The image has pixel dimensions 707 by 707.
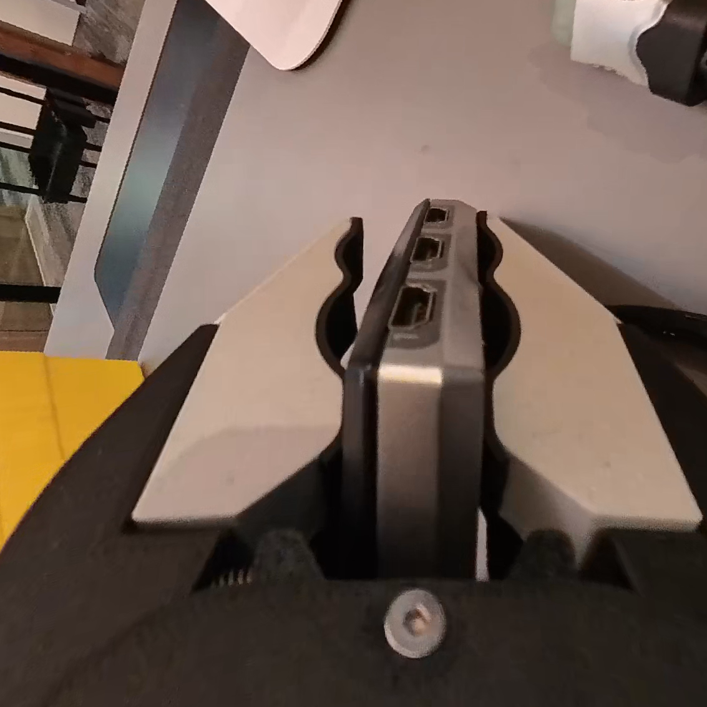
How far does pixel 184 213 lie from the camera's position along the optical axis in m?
0.30

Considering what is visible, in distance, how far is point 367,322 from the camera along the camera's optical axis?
0.07 meters

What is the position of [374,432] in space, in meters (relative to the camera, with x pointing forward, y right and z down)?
(0.065, 0.003, 0.009)

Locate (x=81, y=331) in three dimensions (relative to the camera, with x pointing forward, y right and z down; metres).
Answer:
(0.442, -0.214, -0.026)

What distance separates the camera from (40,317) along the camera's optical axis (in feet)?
10.26

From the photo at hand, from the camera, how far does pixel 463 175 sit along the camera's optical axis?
0.496 feet

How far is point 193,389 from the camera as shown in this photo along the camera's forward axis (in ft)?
0.28

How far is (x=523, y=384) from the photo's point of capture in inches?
3.13

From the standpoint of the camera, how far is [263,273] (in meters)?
0.24

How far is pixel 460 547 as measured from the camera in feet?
0.22

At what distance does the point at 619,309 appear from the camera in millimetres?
110

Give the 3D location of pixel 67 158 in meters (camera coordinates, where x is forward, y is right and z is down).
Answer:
(1.661, -0.896, -0.647)
